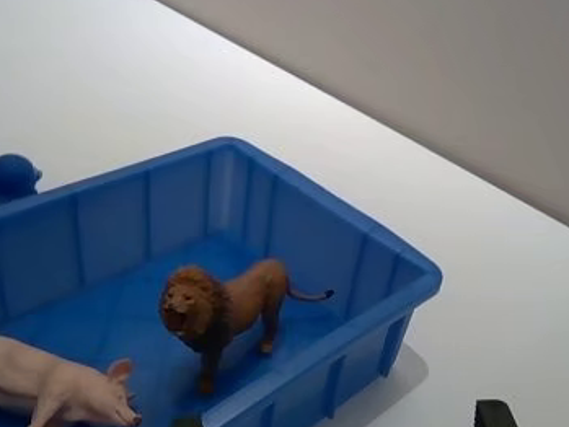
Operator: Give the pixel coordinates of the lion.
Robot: (x=224, y=313)
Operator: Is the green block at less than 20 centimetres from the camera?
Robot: no green block in this image
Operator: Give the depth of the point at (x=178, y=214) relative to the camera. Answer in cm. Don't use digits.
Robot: forty-two centimetres
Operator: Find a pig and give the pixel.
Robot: (x=31, y=382)
